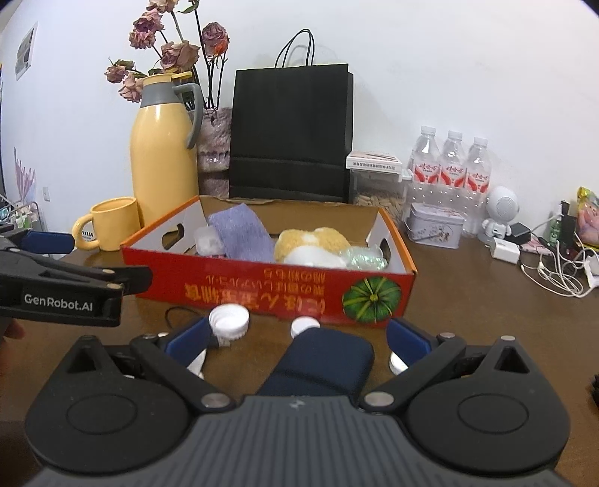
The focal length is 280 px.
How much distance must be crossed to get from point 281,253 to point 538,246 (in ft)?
2.043

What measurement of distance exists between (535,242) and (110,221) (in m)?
0.911

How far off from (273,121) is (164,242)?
325 millimetres

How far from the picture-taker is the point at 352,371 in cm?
19.8

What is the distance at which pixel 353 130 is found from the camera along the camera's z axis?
58.5 centimetres

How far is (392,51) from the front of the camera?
1.574 ft

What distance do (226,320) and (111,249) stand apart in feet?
1.044

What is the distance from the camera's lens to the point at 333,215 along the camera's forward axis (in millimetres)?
470

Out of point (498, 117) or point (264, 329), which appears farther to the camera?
point (498, 117)

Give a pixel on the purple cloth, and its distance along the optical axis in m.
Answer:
(243, 233), 0.384 m

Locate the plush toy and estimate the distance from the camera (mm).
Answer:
[310, 245], 324 mm

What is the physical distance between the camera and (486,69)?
0.423 metres

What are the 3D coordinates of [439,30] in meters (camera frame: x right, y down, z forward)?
(0.316, -0.497, 0.420)

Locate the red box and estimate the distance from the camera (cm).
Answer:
(270, 284), 27.4 cm

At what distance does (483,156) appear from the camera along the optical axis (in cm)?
48.3

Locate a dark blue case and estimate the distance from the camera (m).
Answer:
(325, 361), 0.205 m

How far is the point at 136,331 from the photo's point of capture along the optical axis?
10.16 inches

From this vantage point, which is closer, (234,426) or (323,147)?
(234,426)

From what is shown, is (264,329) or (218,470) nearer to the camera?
(218,470)

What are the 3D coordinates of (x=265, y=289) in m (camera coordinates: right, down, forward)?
(-0.034, 0.038, 0.277)

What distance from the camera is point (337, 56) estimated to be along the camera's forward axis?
20.53 inches
